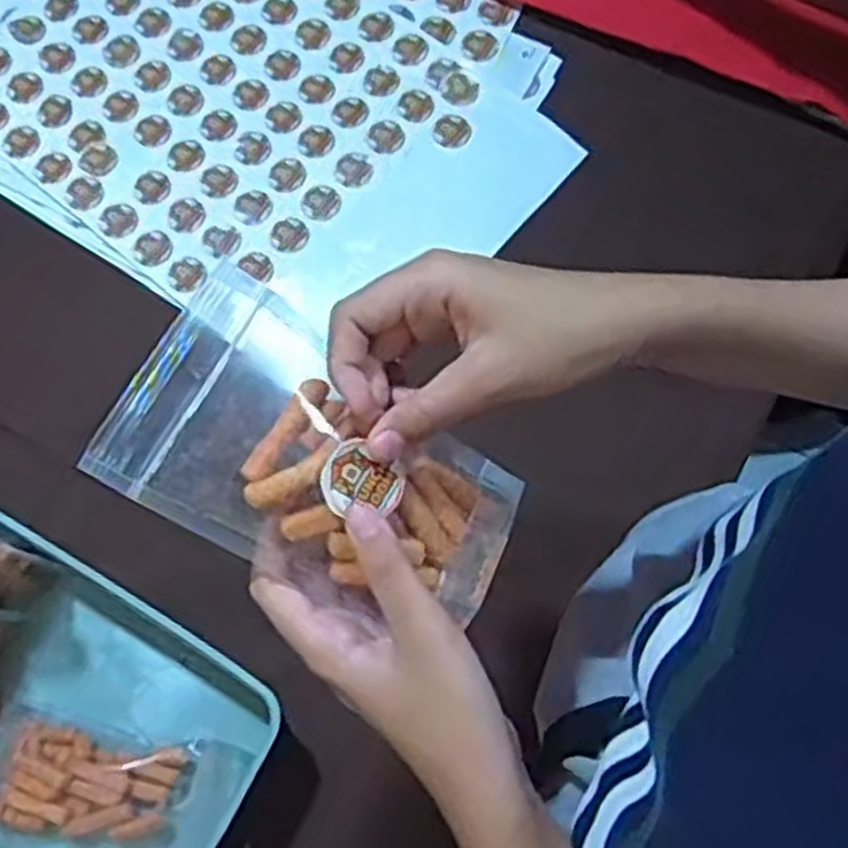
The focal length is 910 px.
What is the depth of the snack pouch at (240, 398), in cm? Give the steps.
Edges: (140, 367), (489, 590)
True size ≈ 16.6 cm
Apparent size = √((489 - 140)² + (590 - 367)²) = 414 px
Depth = focal length · true size / apparent size = 910 · 16.6 / 414 = 36.5 cm
